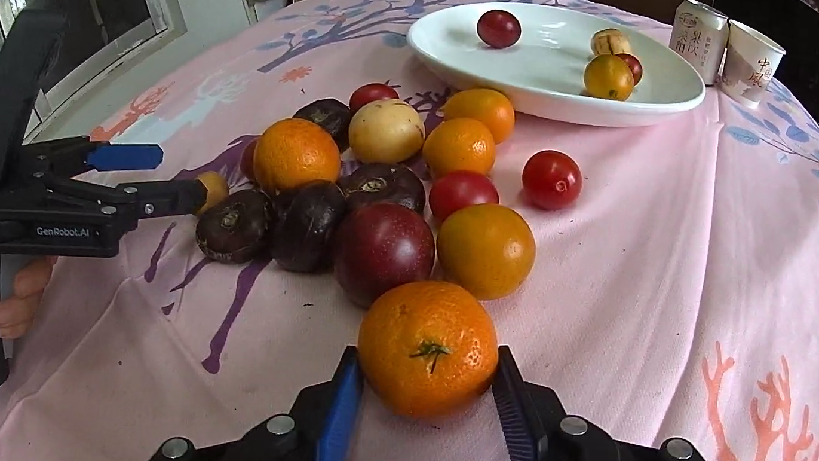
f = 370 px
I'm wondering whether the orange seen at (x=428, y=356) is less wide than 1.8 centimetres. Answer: No.
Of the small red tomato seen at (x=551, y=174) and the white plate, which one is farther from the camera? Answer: white plate
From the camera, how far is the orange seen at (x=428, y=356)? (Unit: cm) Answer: 9.6
